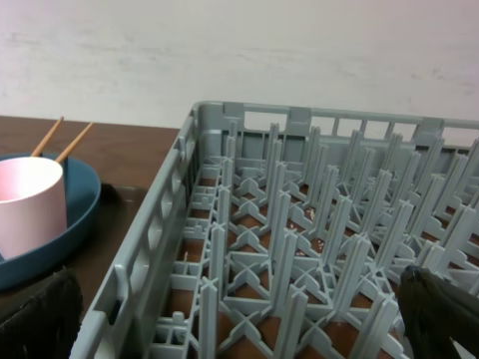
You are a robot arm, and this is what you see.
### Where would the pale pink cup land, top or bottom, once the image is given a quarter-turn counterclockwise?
bottom

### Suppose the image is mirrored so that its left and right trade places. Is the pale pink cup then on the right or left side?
right

